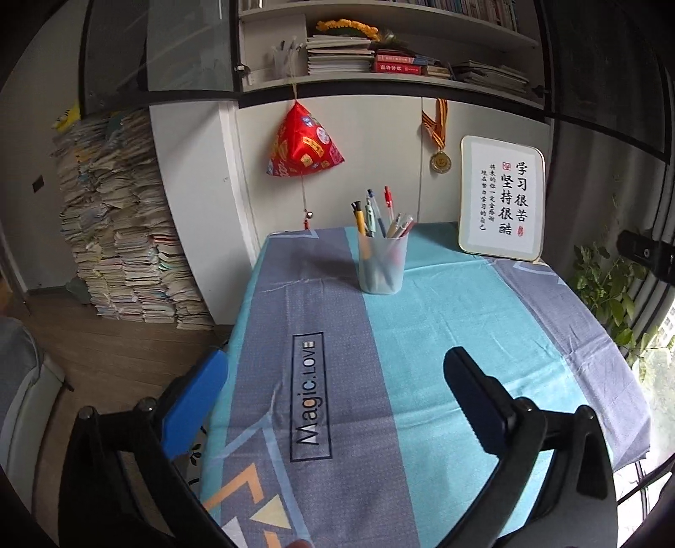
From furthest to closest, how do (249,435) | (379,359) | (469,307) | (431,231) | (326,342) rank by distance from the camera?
(431,231), (469,307), (326,342), (379,359), (249,435)

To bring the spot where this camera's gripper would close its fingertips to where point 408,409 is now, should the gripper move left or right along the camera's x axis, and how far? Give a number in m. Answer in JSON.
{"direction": "right", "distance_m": 0.070}

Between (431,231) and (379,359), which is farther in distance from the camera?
(431,231)

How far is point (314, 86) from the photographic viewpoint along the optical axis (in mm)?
567

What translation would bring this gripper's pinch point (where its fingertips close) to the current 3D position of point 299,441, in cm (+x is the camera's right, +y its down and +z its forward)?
(-3.7, 12.2, 7.6)

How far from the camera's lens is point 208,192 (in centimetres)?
65.2

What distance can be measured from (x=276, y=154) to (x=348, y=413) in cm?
57.6

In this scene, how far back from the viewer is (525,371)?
24.1 cm

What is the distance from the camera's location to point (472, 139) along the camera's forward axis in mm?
416

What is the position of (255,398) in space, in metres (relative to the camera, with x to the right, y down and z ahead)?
(-0.090, 0.133, 0.246)

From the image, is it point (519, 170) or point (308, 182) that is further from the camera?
point (308, 182)

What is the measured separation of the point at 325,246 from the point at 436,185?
45.3 cm

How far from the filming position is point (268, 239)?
21.61 inches

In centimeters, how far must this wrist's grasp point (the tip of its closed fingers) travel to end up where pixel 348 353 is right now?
17.7

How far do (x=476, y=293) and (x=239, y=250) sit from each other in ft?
2.21

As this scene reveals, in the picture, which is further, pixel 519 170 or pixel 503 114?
pixel 503 114

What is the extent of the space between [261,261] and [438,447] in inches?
16.35

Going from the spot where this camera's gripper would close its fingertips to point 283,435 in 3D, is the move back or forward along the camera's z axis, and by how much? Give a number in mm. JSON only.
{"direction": "forward", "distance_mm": 80}

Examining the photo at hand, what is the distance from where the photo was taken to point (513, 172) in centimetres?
40.5

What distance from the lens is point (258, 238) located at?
2.687 ft

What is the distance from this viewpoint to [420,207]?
772 mm

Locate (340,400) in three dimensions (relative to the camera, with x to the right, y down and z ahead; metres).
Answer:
(0.002, 0.130, 0.246)

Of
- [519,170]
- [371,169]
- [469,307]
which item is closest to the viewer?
[469,307]

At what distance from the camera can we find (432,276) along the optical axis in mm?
412

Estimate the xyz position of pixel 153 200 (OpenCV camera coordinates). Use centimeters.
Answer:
(-65.7, -26.4, 71.5)

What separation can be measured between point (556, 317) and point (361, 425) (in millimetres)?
345

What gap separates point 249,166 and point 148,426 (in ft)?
2.47
